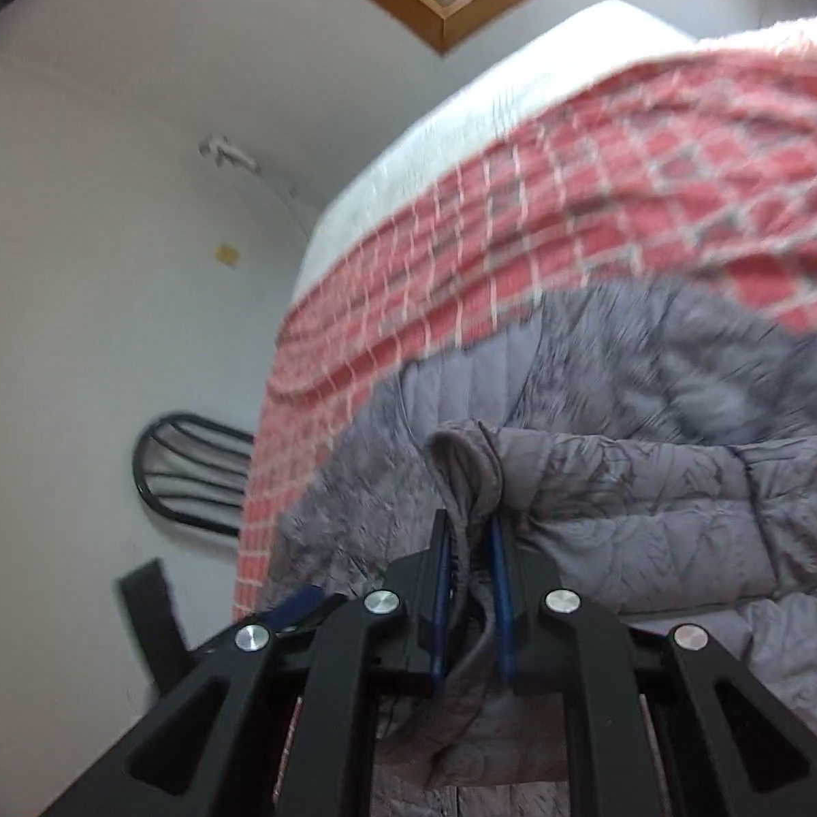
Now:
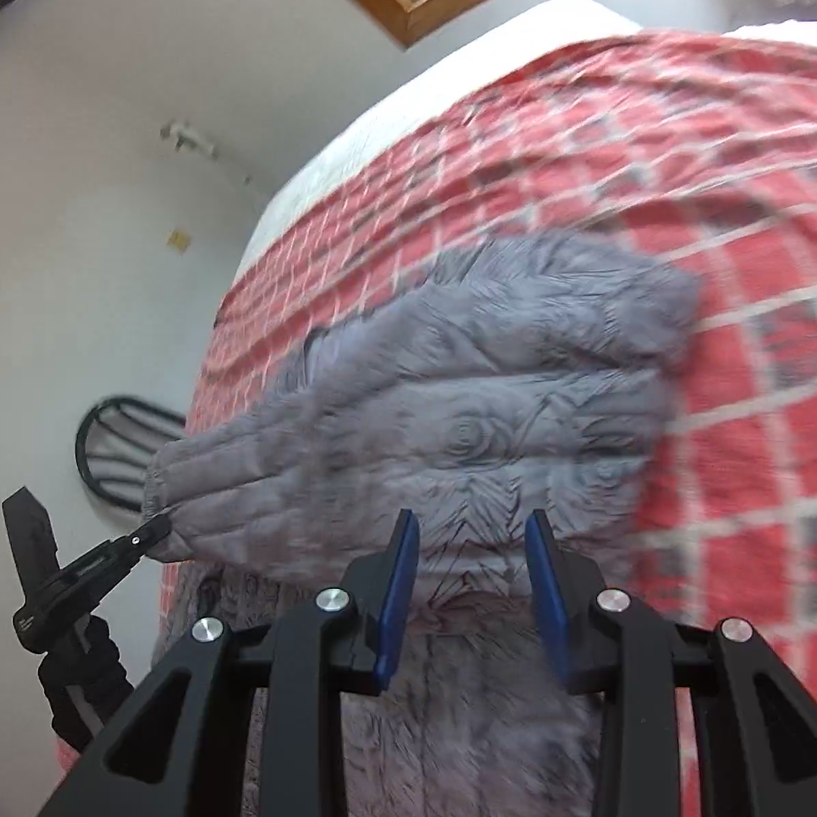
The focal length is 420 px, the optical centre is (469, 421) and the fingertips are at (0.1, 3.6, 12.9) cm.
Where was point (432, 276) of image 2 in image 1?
[539, 314]
